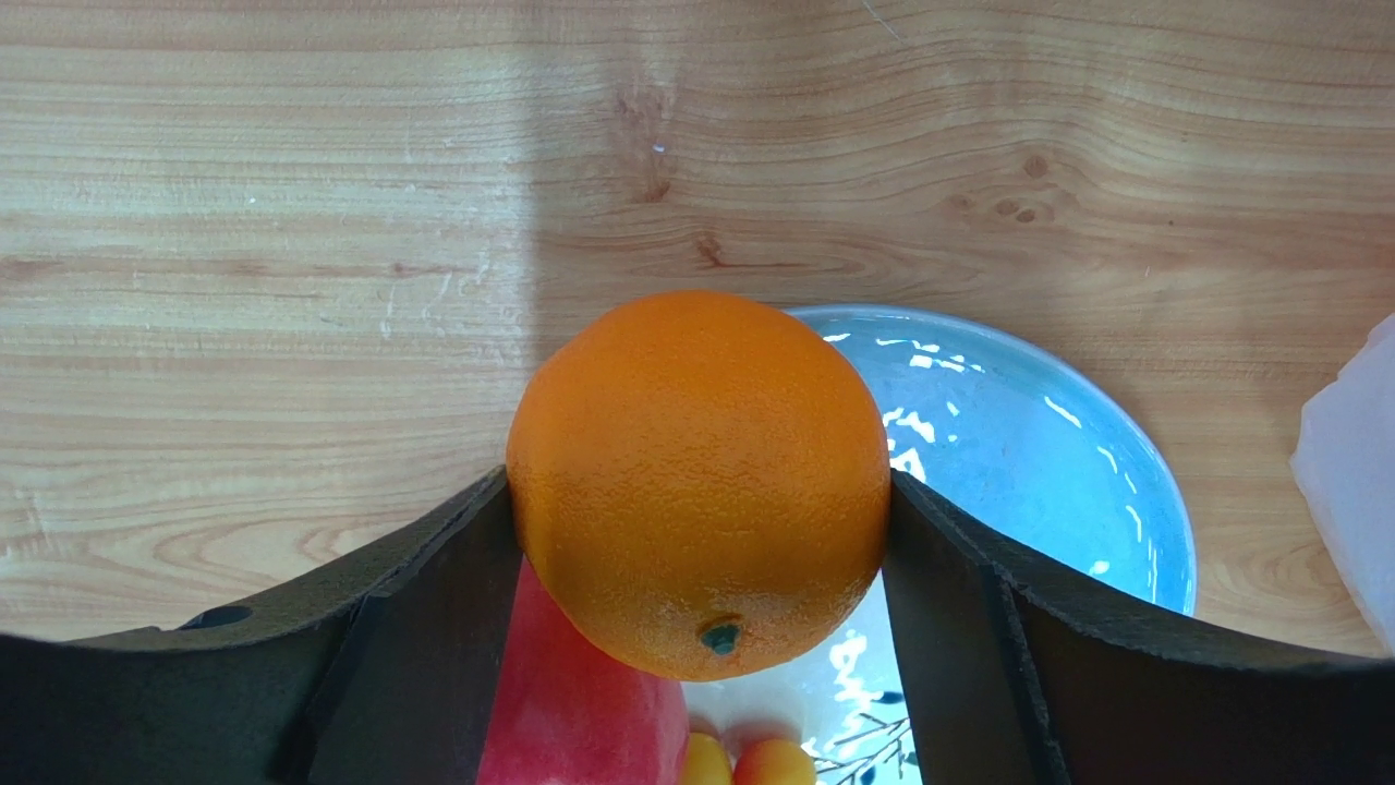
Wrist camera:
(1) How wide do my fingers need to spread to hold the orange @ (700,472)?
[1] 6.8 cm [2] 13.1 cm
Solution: 1
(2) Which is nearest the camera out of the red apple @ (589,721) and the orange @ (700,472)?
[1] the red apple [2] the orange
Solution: 2
